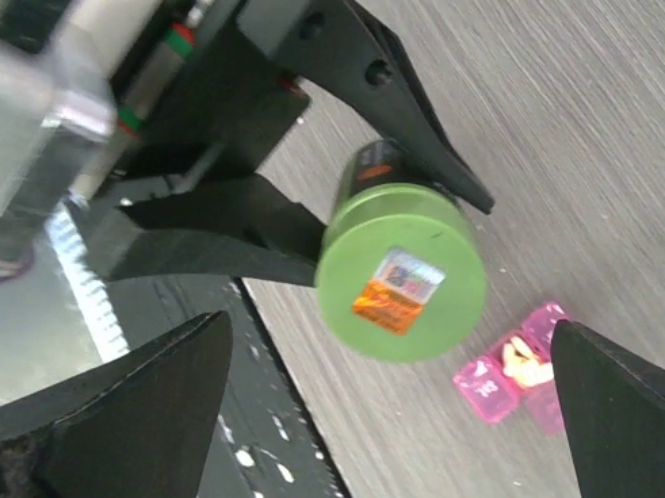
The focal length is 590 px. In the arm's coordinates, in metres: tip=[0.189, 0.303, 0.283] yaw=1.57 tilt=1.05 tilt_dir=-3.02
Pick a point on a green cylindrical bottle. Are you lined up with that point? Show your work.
Green cylindrical bottle: at (400, 279)
Going straight down, the gripper lands at: (409, 332)
Error right in the picture: about 0.000 m
Error up in the picture: about 0.015 m
Picture right, in the arm's axes = (cos(yaw), sin(yaw)) = (cos(1.57), sin(1.57)) = (0.001, 1.000)
Picture up, in the arm's axes = (-sin(yaw), cos(yaw)) = (-1.000, 0.001)
Move = error right * picture right + error up * picture up = 0.000 * (0.001, 1.000) + 0.015 * (-1.000, 0.001) = (-0.015, 0.000) m
Goal = tip + move = (0.189, 0.303) + (-0.015, 0.000) = (0.174, 0.303) m
Distance to move = sqrt((-0.015)^2 + 0.000^2) = 0.015 m
Lined up (within 0.02 m)? 0.015 < 0.02, so yes
